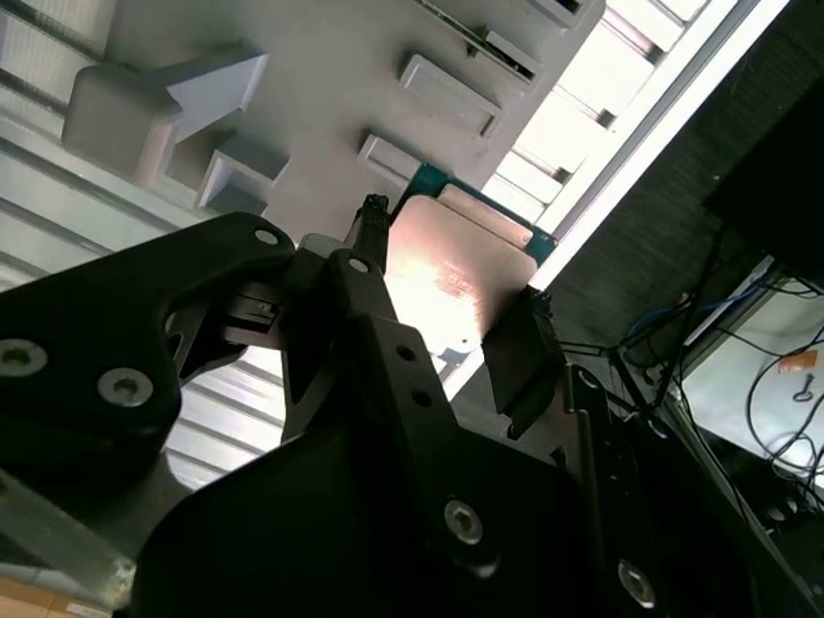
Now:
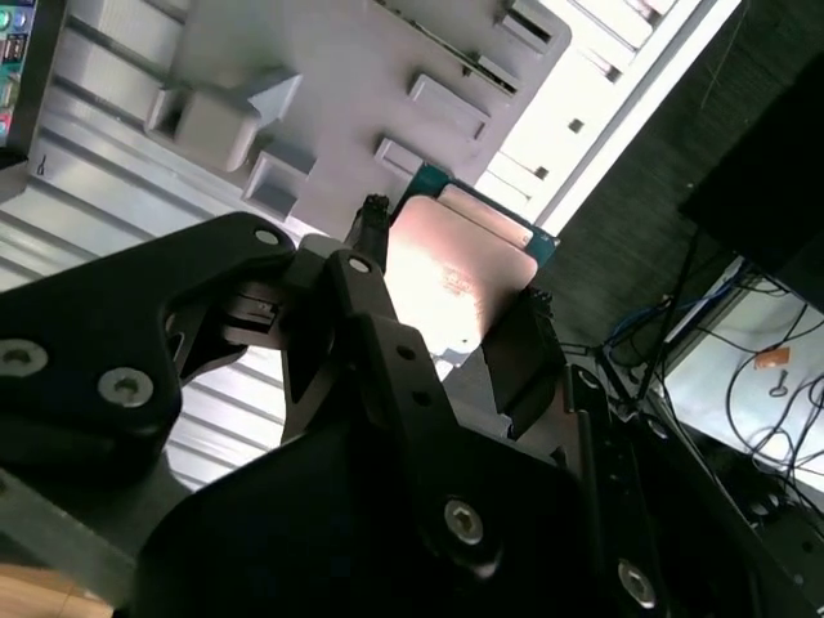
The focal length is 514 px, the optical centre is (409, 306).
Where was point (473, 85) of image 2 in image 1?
[480, 68]
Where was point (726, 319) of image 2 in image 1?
[750, 321]
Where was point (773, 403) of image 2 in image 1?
[796, 408]
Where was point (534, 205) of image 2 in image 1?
[553, 211]
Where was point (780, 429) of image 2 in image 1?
[803, 435]
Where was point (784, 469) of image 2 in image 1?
[806, 475]
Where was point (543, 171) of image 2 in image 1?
[564, 173]
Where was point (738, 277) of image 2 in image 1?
[766, 278]
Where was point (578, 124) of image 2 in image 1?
[608, 116]
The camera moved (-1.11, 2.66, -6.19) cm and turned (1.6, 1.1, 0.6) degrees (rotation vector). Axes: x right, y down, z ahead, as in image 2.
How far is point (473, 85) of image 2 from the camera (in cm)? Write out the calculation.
Same point in image 1: (480, 68)
Lens distortion: small
With the camera's turn undone = (480, 68) rotated by (-1.6, -1.1, -0.6) degrees = (467, 85)
Parallax in x = 467 - 473 = -6 px, too small to triangulate
Depth by eye ≈ 34.0 cm
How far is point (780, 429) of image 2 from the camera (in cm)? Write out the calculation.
Same point in image 1: (803, 435)
Lens distortion: small
With the camera's turn undone = (803, 435) rotated by (-1.6, -1.1, -0.6) degrees = (792, 444)
Parallax in y = 444 - 429 = 15 px
Pixels from centre = 444 - 306 = 138 px
Depth = (focal length * move down - pixels from centre * move ahead) / parallax = (514 * 2.66 - 138 * (-6.19)) / 15 = (1367.24 - (-854.22)) / 15 = 2221.46 / 15 = 148.1 cm
